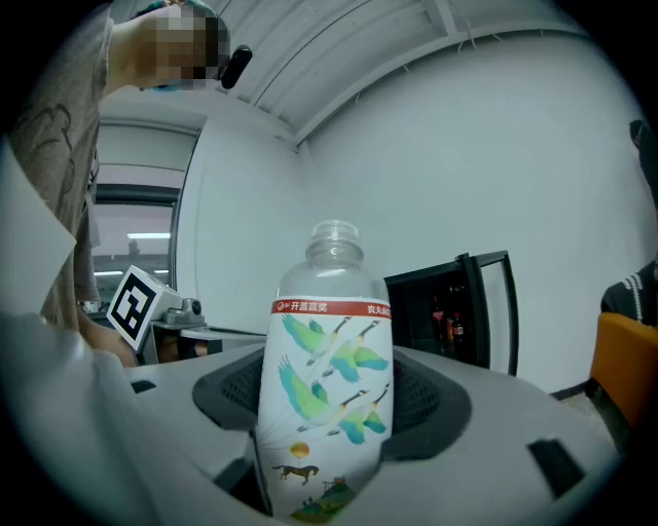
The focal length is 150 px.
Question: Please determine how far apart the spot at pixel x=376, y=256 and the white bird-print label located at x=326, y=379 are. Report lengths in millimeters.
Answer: It's about 1022 mm.

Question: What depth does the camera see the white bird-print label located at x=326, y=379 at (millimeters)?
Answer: It's about 61 mm away.

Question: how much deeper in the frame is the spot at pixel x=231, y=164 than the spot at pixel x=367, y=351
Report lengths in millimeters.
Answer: 845 mm more distance.

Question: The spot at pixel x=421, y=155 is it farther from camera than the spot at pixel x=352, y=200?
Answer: no

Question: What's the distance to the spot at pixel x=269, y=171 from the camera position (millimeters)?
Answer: Estimated at 1167 mm.

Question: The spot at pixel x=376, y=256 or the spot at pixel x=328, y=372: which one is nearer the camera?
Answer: The closer one is the spot at pixel x=328, y=372.

